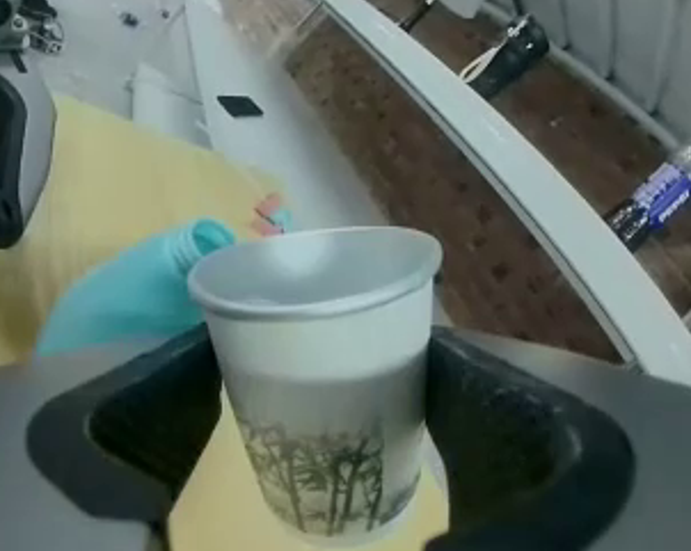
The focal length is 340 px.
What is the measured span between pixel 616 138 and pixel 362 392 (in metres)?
1.10

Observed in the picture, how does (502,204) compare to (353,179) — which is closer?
(502,204)

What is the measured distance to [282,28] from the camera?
163.6cm

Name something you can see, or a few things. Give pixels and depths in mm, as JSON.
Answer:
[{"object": "cup", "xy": [316, 371], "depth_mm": 75}, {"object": "vase", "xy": [131, 280], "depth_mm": 124}]

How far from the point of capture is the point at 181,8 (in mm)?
1115

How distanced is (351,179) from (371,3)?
987 millimetres

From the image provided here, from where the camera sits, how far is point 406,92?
117.5 centimetres

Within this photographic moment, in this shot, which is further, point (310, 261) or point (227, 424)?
point (227, 424)

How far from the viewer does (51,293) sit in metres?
0.19

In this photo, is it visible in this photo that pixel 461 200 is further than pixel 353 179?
No

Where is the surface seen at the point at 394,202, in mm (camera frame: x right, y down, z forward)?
(172, -247, 1180)

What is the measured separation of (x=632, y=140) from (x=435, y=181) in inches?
23.85

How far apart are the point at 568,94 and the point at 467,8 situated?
44.7 centimetres

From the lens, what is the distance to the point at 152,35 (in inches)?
69.39

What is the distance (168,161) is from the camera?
339 millimetres

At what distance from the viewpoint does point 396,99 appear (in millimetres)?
1199

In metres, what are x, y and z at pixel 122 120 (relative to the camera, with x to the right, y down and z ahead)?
(-0.247, -0.156, 0.309)

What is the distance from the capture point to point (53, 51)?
3.435 feet
